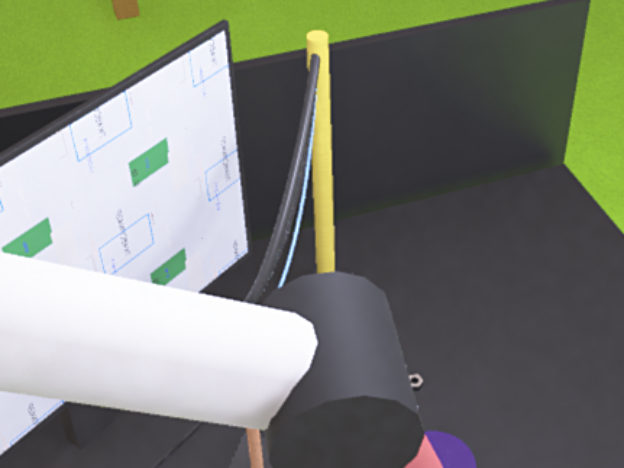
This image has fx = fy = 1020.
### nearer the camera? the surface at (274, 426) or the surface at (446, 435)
the surface at (274, 426)

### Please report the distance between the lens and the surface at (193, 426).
about 1.30 m

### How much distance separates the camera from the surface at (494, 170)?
about 1.67 m

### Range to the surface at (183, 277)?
about 1.29 m

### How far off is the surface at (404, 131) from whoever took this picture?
about 1.55 m

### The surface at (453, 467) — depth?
about 1.25 m

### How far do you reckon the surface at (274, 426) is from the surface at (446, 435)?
about 0.70 m

